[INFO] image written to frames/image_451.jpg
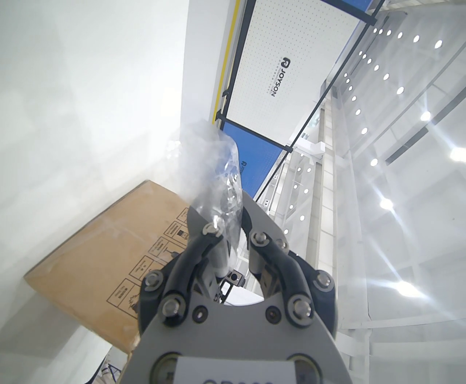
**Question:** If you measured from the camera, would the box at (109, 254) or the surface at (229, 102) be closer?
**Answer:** The box at (109, 254) is closest.

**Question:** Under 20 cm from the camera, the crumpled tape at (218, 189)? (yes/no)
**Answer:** Yes.

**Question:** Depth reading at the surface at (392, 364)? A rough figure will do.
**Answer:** Close to 300 cm.

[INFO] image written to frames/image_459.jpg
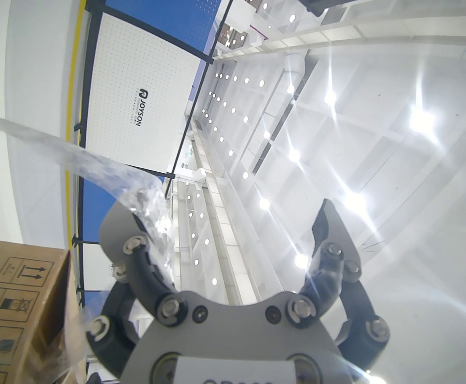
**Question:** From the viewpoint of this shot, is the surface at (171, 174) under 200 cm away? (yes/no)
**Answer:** No.

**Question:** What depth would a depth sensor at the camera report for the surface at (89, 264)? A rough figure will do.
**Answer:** 295 cm or so.

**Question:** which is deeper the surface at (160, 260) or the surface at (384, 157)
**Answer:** My answer is the surface at (384, 157).

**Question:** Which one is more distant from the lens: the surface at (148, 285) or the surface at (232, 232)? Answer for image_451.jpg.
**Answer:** It's the surface at (232, 232).

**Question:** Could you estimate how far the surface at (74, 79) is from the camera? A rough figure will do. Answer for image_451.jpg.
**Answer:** Its depth is about 16 cm.

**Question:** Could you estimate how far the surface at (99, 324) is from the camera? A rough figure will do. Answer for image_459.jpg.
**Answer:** The depth is 6 cm.

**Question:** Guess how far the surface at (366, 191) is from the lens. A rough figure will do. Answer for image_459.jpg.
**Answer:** I'd say 404 cm.

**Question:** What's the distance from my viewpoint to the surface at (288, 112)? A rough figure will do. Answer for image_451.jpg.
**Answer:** About 217 cm.

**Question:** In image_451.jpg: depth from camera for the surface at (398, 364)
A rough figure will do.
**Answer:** Depth: 292 cm.

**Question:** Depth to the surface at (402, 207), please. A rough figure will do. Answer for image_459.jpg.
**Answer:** 345 cm, roughly.

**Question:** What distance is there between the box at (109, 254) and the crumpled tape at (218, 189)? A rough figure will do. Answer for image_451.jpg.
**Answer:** roughly 24 cm

